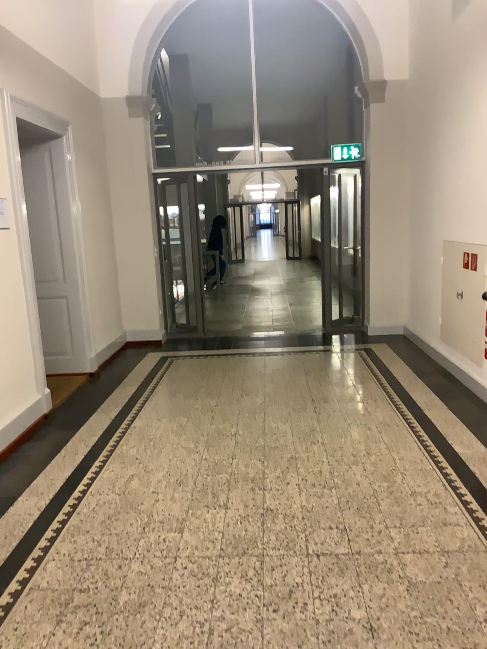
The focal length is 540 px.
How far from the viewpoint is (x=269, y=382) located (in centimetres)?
494

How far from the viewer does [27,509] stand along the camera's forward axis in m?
2.96

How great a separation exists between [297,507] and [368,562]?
21.8 inches

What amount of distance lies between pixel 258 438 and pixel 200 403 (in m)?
0.88

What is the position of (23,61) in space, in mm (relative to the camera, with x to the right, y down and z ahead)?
(-1701, -1988, 4191)

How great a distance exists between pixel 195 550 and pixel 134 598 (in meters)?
0.39

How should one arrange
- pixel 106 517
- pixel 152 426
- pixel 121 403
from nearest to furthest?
pixel 106 517
pixel 152 426
pixel 121 403

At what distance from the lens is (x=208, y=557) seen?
246 centimetres

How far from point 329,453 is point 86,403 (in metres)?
2.22

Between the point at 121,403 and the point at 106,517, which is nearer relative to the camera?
the point at 106,517

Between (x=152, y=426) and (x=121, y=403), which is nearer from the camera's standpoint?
(x=152, y=426)

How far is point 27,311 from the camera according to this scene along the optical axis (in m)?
4.13

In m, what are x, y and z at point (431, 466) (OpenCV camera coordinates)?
(1.13, 0.89, 3.24)

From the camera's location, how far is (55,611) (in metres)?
2.17

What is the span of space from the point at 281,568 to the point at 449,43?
182 inches

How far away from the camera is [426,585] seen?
2.21 metres

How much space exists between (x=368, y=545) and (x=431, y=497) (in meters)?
0.59

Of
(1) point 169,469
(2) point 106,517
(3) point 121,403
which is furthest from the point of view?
(3) point 121,403

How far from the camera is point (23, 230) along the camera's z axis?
4.12m

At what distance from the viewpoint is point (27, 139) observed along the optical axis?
4816 mm

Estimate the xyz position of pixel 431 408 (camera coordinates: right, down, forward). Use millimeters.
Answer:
(1453, 699, 4164)

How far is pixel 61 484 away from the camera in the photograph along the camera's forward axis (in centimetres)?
324
